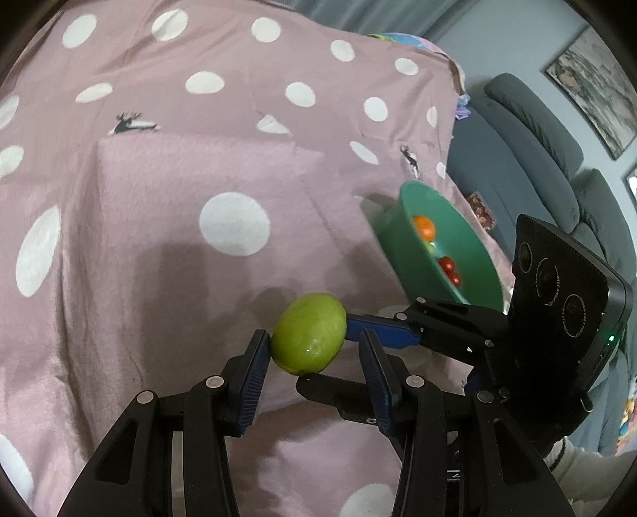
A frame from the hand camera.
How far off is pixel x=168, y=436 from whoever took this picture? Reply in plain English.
5.8 centimetres or so.
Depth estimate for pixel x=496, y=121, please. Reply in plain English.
Roughly 65.7 centimetres from the viewpoint.
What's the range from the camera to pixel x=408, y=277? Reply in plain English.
Estimated at 22.5 centimetres.
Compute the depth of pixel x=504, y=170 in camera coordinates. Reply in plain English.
It's about 63.3 centimetres away.
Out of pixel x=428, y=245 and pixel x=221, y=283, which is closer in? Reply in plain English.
The nearer one is pixel x=221, y=283.
